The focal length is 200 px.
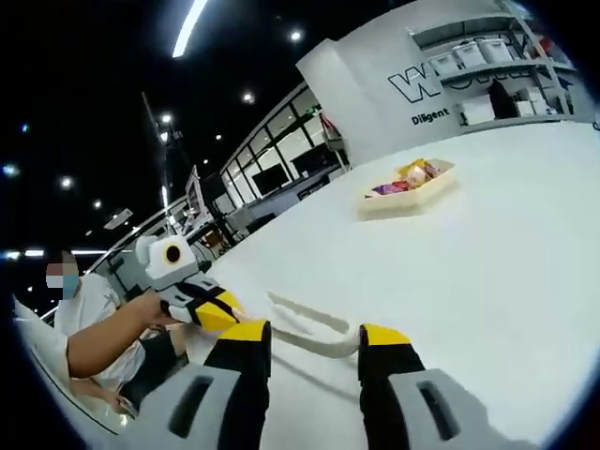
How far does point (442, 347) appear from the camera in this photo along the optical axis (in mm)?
85

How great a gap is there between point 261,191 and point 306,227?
255.3 centimetres

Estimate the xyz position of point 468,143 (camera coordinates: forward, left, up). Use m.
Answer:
(0.477, -0.551, 0.321)

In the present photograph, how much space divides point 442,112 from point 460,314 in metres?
2.722

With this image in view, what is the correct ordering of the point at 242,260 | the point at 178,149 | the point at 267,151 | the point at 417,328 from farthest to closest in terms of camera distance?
the point at 267,151 > the point at 178,149 > the point at 242,260 > the point at 417,328

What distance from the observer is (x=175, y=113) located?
7.296ft

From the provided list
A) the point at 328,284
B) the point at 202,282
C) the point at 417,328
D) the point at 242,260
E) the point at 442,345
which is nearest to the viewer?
the point at 442,345

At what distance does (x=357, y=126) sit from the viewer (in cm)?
229.9

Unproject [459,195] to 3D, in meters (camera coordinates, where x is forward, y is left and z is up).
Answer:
(0.232, -0.223, 0.059)

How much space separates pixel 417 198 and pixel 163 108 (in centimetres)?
345.2

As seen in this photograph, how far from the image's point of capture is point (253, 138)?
433.7 centimetres

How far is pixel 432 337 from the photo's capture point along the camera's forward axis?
96 millimetres

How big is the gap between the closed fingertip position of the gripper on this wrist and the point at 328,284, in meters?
0.084

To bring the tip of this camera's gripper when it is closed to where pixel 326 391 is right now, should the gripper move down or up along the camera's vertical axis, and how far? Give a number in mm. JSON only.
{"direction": "down", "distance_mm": 44}

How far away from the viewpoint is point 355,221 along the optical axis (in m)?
0.340

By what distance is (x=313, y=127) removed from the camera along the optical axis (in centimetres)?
337.1

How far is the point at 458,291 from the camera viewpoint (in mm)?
113

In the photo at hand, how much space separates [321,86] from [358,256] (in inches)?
115.06

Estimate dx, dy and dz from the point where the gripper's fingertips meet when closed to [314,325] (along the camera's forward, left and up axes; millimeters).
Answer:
(30, 9, -23)

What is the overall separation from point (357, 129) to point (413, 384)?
277.1cm

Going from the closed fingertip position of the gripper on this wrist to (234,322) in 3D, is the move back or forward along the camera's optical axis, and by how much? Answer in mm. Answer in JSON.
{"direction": "forward", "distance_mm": 44}

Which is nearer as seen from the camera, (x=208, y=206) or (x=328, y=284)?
(x=328, y=284)

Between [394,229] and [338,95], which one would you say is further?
[338,95]

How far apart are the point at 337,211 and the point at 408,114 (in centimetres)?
248.9

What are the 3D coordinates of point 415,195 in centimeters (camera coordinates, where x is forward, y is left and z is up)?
(24.9, -14.8, 5.6)

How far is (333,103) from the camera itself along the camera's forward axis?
229.8 centimetres

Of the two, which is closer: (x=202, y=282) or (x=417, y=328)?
(x=417, y=328)
